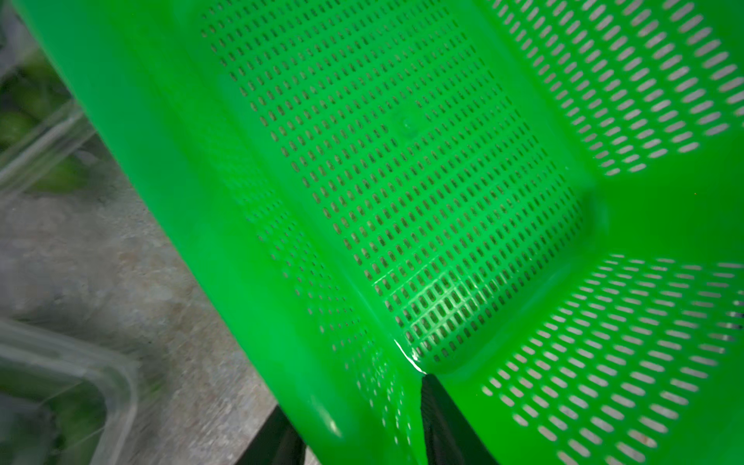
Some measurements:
From the tips of the fingers, how far forward along the approach axis is the bright green basket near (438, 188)? Use mm. No need to be exact. Answer in JSON. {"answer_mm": 114}
In the wrist view, how should the gripper be shifted to sit in line with the bright green basket? Use mm. No need to be exact. Answer in JSON. Count right and up as positive. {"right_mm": 50, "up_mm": 35}
